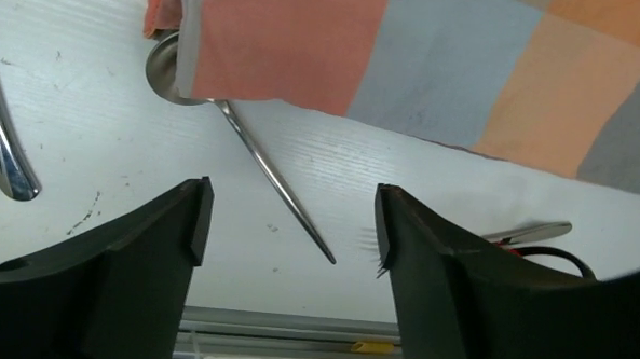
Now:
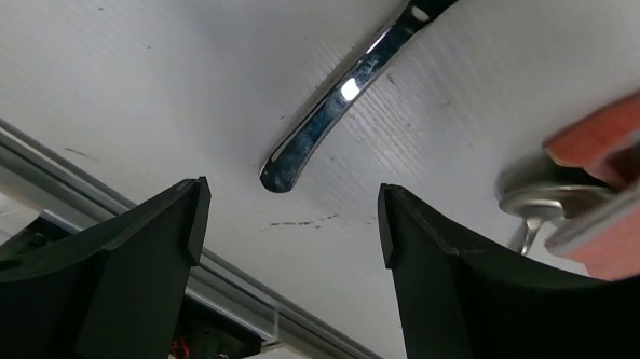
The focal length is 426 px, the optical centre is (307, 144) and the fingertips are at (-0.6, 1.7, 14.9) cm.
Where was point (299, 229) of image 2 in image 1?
[89, 223]
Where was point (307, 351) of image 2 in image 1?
[238, 353]
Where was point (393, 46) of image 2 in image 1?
out of view
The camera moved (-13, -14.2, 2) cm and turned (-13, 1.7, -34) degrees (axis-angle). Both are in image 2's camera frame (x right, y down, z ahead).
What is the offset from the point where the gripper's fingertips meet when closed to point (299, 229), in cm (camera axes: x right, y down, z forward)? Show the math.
Same point in image 1: (89, 223)
Lens distortion: small
Without the rotation = (89, 223) rotated by (13, -1.7, 34) degrees = (90, -12)
Parallax in y = -12 - 229 = -241 px
Pixels from centre = -12 - 144 = -156 px
Depth = (focal length · move down - pixels from centre · move ahead) / parallax = (426 · (-14.2) - (-156) · 2) / (-241) = (-6049.2 - (-312)) / (-241) = -5737.2 / (-241) = 23.8 cm
Right of the camera = (x - centre x) · depth / focal length = (299 - 307) · 23.8 / 426 = -0.4 cm
Down from the camera = (y - centre y) · depth / focal length = (229 - 144) · 23.8 / 426 = 4.7 cm
From the fingertips = (right, down, depth) - fingertips = (-0.4, 4.7, 23.8) - (-0.6, 1.7, 14.9) = (0.2, 3.0, 8.9) cm
Between the fingers? no
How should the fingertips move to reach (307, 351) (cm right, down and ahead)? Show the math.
Same point in image 1: (238, 353)
Lens distortion: small
Without the rotation = (238, 353) rotated by (13, -1.7, 34) degrees = (158, 178)
Parallax in y = 178 - 351 = -173 px
Pixels from centre = 178 - 144 = 34 px
Depth = (focal length · move down - pixels from centre · move ahead) / parallax = (426 · (-14.2) - 34 · 2) / (-173) = (-6049.2 - 68) / (-173) = -6117.2 / (-173) = 35.4 cm
Right of the camera ≈ 0.0 cm
Down from the camera ≈ 17.5 cm
From the fingertips = (right, down, depth) - fingertips = (0.0, 17.5, 35.4) - (-0.6, 1.7, 14.9) = (0.6, 15.8, 20.5) cm
Between the fingers? no
